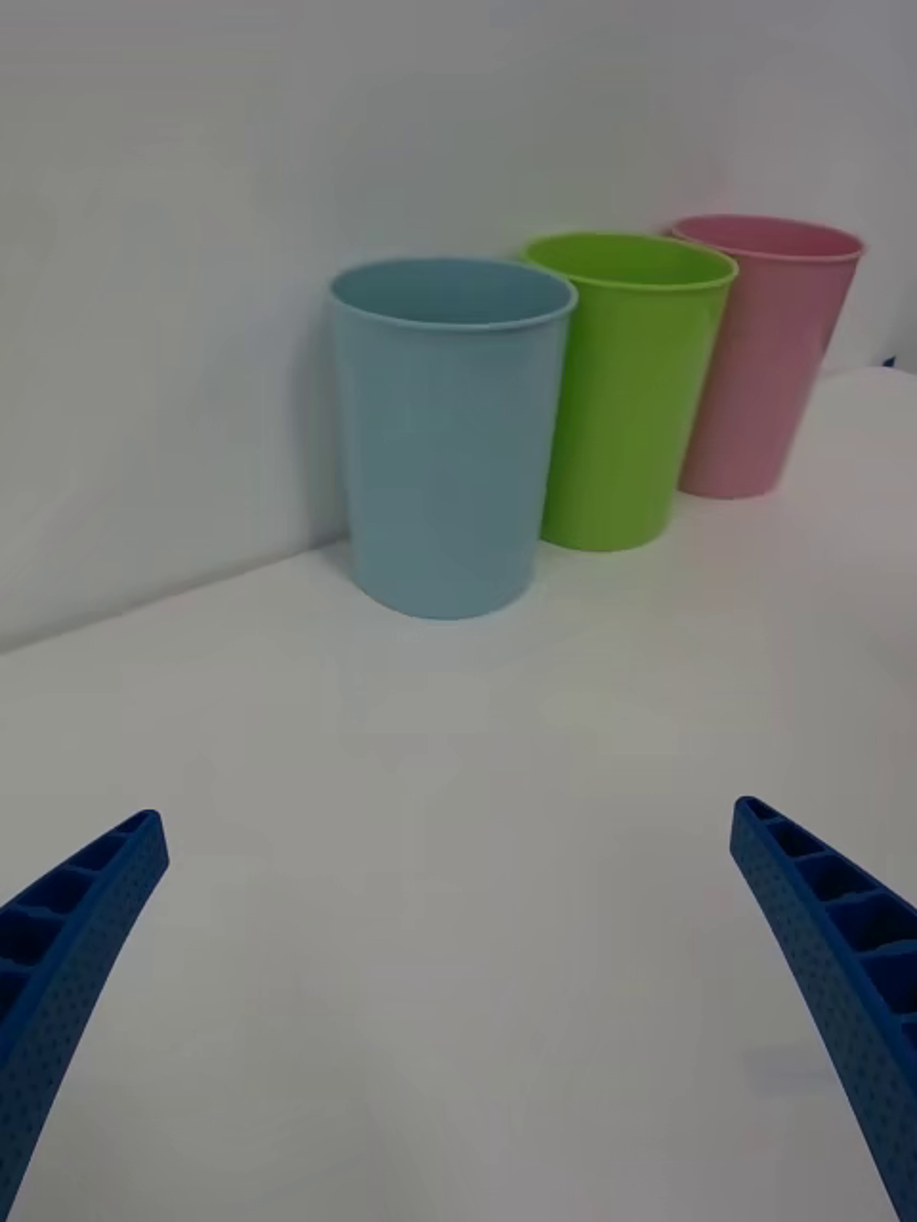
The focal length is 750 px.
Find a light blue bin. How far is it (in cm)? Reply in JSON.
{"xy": [449, 438], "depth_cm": 47.8}
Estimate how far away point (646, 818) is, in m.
0.426
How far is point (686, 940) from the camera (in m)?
0.367
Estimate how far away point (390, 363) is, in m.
0.453
